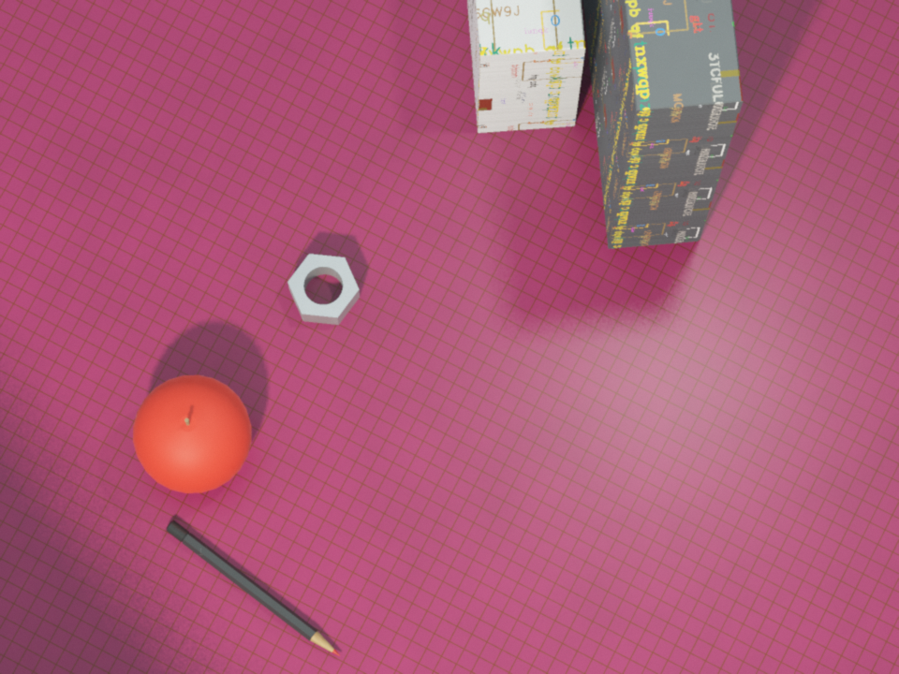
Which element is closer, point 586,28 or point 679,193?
point 679,193

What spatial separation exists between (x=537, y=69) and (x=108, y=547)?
0.394 m

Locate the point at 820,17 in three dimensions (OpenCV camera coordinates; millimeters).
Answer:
(237, -204, 2009)

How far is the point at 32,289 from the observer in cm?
196.9

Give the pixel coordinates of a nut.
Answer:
(316,269)

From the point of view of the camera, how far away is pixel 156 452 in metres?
1.887

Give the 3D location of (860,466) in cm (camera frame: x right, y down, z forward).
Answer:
(25.4, 8.0, 194.4)

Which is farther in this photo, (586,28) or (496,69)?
(586,28)

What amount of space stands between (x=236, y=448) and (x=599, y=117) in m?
0.306

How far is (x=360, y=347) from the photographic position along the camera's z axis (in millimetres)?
1961

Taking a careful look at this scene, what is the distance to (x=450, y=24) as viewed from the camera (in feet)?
6.586

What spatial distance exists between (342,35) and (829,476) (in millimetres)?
417

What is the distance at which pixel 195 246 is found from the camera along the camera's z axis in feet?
6.480

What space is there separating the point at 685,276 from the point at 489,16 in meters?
0.234

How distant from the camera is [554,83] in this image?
6.236 ft

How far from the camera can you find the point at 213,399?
189.1 centimetres

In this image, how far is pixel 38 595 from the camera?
1.926 meters
